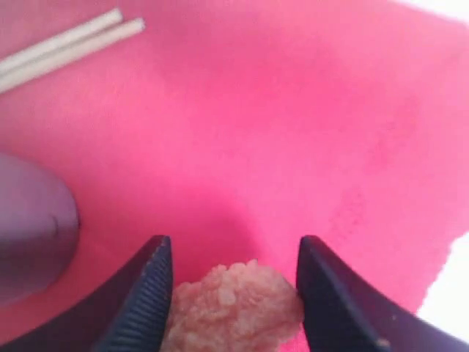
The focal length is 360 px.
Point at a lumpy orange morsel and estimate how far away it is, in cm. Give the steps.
Location: (243, 308)
Edge pixels: (171, 306), (302, 306)
Apparent size = 302 − 171 = 131 px
True size ≈ 4.0 cm
Depth = focal length × true size ÷ apparent size = 360 × 4.0 ÷ 131 = 11.0 cm
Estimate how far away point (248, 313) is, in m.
0.104
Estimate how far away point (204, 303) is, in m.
0.108
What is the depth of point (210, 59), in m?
0.154
